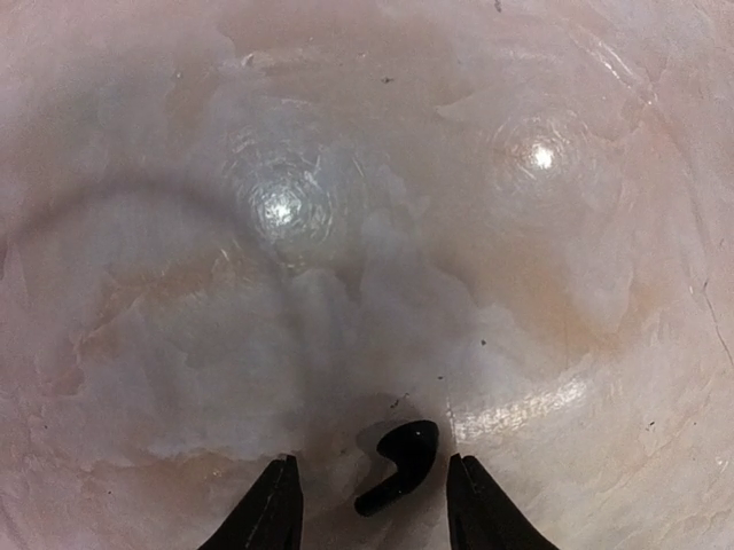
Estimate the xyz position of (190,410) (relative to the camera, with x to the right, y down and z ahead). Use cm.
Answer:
(-4.6, 3.5, 9.4)

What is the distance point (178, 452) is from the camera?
0.094m

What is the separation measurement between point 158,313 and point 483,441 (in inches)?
3.60

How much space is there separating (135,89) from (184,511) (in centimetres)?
12.0

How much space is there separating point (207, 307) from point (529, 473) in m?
0.100

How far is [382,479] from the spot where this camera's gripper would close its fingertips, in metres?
0.006

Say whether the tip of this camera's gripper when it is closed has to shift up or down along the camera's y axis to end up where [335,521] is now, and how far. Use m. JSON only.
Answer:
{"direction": "down", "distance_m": 0.017}

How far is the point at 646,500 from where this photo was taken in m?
0.106

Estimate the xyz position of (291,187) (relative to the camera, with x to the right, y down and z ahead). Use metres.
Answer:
(-0.018, -0.021, 0.095)

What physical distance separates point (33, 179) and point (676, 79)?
0.215m

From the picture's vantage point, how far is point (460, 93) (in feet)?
0.322

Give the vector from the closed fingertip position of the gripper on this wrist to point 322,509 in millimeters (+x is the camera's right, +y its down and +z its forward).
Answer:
(-14, 13, 3)

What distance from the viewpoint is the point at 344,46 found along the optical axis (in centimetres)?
9.5

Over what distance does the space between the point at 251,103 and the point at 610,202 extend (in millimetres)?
103

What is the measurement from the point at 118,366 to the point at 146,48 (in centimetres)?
8.9

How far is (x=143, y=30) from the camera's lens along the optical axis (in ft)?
0.298

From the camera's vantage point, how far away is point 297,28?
94mm

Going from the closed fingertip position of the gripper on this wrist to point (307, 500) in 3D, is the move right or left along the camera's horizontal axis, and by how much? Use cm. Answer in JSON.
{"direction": "left", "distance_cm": 1.7}

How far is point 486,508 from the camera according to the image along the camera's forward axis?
66mm

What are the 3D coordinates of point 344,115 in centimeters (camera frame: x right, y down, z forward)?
(-0.6, -4.0, 9.6)

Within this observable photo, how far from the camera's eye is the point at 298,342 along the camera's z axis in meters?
0.096

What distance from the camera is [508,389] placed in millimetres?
100
